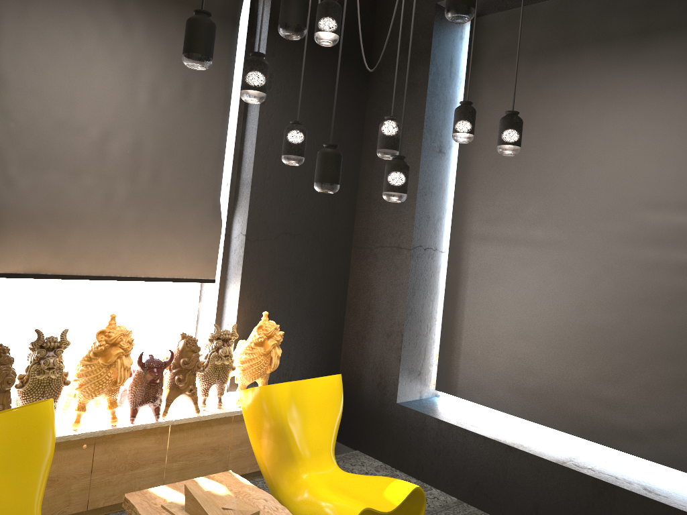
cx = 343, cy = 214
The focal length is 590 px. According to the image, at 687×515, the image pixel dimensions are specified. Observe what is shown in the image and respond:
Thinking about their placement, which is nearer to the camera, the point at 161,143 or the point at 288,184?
the point at 161,143

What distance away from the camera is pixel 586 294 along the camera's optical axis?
4064mm

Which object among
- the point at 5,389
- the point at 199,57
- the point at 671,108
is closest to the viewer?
the point at 5,389

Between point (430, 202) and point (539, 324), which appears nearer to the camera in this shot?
point (539, 324)

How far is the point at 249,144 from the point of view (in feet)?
14.9

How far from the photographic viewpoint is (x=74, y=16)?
12.4 ft

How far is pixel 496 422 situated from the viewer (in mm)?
4411

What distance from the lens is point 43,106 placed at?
12.0 feet

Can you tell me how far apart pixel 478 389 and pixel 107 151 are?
3.24m

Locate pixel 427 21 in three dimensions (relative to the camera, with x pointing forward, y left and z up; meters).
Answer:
(4.81, -0.68, 1.56)

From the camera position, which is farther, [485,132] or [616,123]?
[485,132]

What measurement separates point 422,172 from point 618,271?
1.61 m

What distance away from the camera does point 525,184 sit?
4.49m

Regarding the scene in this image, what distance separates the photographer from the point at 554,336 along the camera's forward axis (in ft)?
13.8

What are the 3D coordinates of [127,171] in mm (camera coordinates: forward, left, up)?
(4047, 1471, 295)

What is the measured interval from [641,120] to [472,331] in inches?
77.9

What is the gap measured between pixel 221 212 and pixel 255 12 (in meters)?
1.60

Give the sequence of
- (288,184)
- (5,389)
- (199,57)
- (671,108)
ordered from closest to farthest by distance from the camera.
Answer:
(5,389) < (671,108) < (288,184) < (199,57)

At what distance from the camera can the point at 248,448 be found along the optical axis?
13.4ft

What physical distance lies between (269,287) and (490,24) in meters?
2.79

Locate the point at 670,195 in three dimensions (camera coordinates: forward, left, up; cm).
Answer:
(373, -206, 12)

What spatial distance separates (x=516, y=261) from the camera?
176 inches

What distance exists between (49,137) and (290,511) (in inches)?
104
